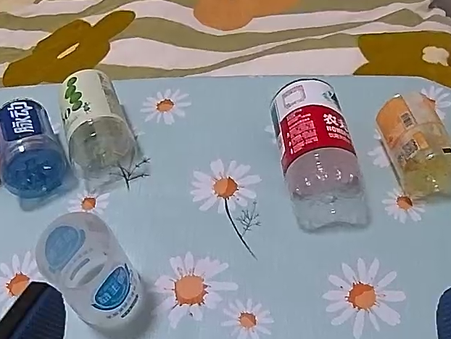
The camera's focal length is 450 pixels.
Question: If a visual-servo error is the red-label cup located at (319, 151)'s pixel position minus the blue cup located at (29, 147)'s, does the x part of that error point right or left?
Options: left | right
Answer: right

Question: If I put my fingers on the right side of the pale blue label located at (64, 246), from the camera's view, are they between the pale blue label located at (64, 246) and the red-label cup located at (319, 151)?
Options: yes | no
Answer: yes

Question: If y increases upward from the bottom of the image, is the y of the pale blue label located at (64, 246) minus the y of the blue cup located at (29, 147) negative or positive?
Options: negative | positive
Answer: negative

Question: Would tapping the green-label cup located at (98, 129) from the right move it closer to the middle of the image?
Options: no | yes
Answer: no

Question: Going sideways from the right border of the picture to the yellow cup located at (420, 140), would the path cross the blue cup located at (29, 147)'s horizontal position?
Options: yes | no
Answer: no

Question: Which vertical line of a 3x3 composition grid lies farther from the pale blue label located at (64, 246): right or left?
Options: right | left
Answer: right

